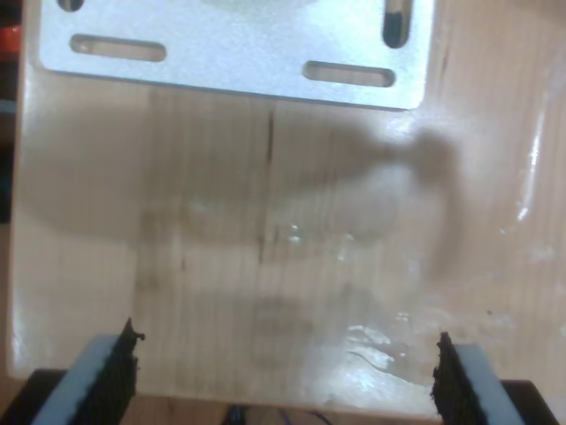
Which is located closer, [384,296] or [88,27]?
[88,27]

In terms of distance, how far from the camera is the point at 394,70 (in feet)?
0.61

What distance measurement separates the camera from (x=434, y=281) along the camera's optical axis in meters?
0.20

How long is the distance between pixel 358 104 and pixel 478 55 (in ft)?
0.15

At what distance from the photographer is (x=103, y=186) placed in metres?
0.20

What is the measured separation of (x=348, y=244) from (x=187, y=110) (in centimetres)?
7.7

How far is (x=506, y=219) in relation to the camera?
0.663 feet

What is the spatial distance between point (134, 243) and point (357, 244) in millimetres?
83

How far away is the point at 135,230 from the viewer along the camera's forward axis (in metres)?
0.20

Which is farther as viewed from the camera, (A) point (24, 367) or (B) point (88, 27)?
(A) point (24, 367)

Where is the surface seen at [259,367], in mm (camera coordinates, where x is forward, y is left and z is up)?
(207, 11, -60)

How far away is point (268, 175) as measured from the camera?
197 millimetres

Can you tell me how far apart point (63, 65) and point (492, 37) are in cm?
15.0

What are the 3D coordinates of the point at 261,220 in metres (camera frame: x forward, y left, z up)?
(0.200, 0.010, -0.004)

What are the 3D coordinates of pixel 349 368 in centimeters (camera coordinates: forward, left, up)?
(20.8, -2.3, -6.1)

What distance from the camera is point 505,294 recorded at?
20.6 centimetres

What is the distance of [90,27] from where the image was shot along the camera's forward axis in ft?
0.60

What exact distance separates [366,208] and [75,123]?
0.357 feet

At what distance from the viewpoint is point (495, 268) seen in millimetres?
205

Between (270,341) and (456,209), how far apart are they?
86 mm
